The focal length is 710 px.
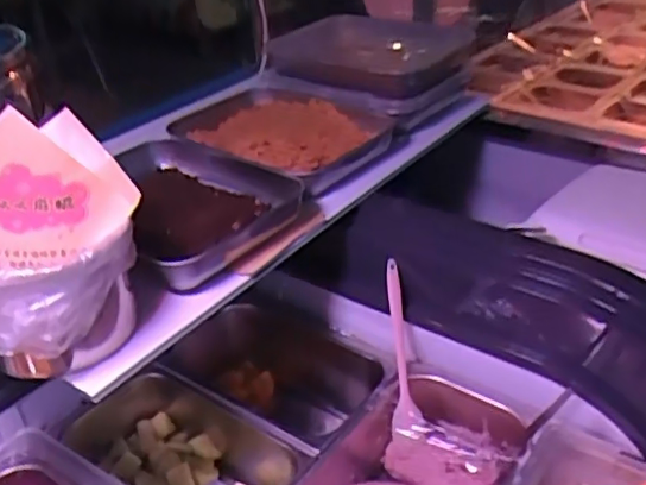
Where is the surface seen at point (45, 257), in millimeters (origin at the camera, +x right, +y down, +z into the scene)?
(-221, 12, 562)

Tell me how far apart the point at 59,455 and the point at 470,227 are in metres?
0.469

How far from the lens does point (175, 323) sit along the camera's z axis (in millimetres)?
624

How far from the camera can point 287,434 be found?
715mm

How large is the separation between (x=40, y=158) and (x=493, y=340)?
1.687 ft

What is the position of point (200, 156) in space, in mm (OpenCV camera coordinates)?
(-135, -95, 775)

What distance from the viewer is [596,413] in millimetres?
701

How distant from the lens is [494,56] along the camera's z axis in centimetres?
164.6

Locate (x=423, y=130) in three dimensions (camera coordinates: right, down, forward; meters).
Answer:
(0.135, -0.151, 0.953)

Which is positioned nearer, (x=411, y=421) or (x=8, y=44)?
(x=411, y=421)

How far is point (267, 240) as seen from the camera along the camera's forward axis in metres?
0.685

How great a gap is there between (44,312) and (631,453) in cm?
55.6

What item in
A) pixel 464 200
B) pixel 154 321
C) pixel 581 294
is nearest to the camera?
pixel 154 321

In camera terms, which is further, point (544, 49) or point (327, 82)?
point (544, 49)

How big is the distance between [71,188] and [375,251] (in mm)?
332

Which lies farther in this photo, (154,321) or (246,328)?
(246,328)

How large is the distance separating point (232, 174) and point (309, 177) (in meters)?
0.084

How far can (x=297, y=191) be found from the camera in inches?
27.97

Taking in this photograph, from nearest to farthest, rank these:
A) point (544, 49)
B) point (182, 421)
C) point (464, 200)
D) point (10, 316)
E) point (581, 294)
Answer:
1. point (10, 316)
2. point (581, 294)
3. point (182, 421)
4. point (464, 200)
5. point (544, 49)

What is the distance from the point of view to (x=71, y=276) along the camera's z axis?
50.5 centimetres

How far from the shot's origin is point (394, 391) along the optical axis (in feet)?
2.488

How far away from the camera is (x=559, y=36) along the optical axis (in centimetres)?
202.8

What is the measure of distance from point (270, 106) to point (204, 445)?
40.6 cm
